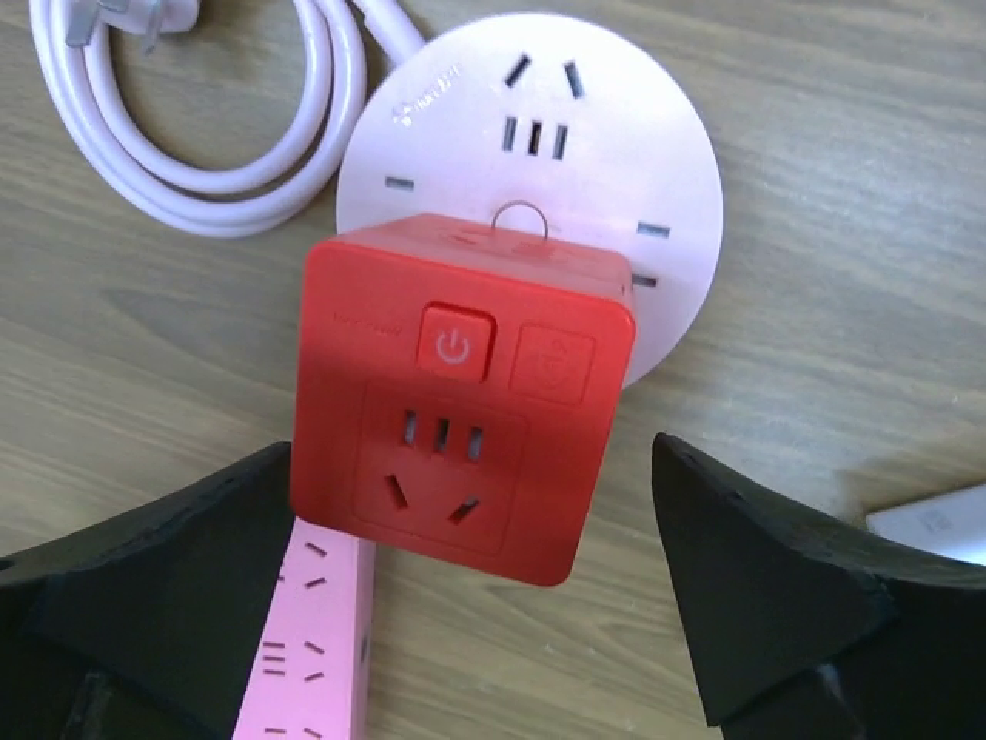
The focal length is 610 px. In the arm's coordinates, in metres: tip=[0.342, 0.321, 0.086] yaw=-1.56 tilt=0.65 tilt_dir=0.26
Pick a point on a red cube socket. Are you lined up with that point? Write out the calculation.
Red cube socket: at (467, 346)
Where the gripper would land if it went straight down: (474, 453)
Offset right in the image ≈ 0.008 m
Offset up in the image ≈ 0.035 m
Image right, in the arm's axes = (cos(yaw), sin(yaw)) = (cos(-1.56), sin(-1.56)) = (0.011, -1.000)
Image up, in the arm's axes = (-sin(yaw), cos(yaw)) = (1.000, 0.011)
Move = offset right × image right + offset up × image up = 0.008 × (0.011, -1.000) + 0.035 × (1.000, 0.011) = (0.035, -0.008) m
Goal = tip + move = (0.342, 0.321) + (0.035, -0.008) = (0.377, 0.313) m
Length of the move = √(0.035² + (-0.008)²) = 0.036 m
Lined up (within 0.02 m)? 0.036 ≥ 0.02, so no
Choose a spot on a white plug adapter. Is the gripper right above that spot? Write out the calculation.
White plug adapter: at (529, 122)
Where the gripper would land if it went straight down: (474, 453)
Offset right in the image ≈ 0.011 m
Offset up in the image ≈ 0.079 m
Image right, in the arm's axes = (cos(yaw), sin(yaw)) = (cos(-1.56), sin(-1.56)) = (0.011, -1.000)
Image up, in the arm's axes = (-sin(yaw), cos(yaw)) = (1.000, 0.011)
Move = offset right × image right + offset up × image up = 0.011 × (0.011, -1.000) + 0.079 × (1.000, 0.011) = (0.079, -0.010) m
Goal = tip + move = (0.342, 0.321) + (0.079, -0.010) = (0.421, 0.311) m
Length of the move = √(0.079² + (-0.010)²) = 0.080 m
Lined up (within 0.02 m)? 0.080 ≥ 0.02, so no
